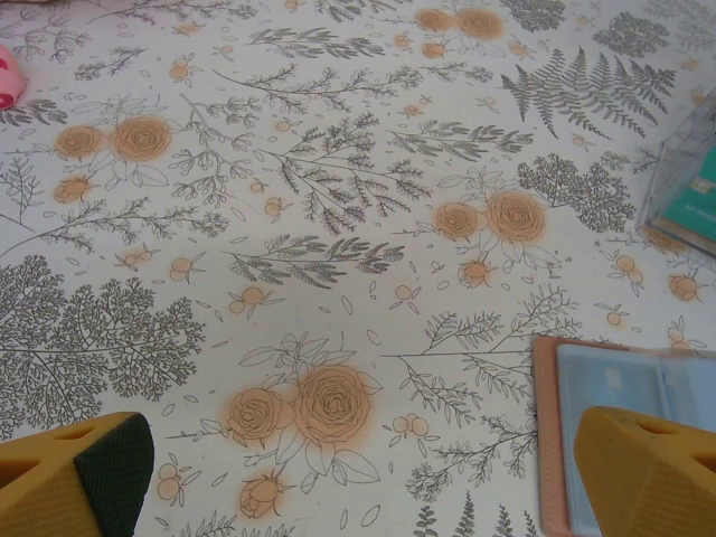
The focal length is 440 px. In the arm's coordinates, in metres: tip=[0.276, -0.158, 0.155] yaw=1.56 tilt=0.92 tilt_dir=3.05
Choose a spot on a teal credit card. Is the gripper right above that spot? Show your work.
Teal credit card: pixel (691, 209)
Going straight down, the gripper lands at: (334, 468)
Error right in the picture ≈ 0.222 m
Error up in the picture ≈ 0.145 m
Picture right, in the arm's axes = (cos(yaw), sin(yaw)) = (cos(1.56), sin(1.56)) = (0.011, 1.000)
Picture up, in the arm's axes = (-sin(yaw), cos(yaw)) = (-1.000, 0.011)
Move = error right × picture right + error up × picture up = 0.222 × (0.011, 1.000) + 0.145 × (-1.000, 0.011) = (-0.143, 0.224) m
New position = tip + move = (0.276, -0.158) + (-0.143, 0.224) = (0.133, 0.066) m
Length of the move = √((-0.143)² + 0.224²) = 0.266 m
Lined up (within 0.02 m)? 0.266 ≥ 0.02, so no
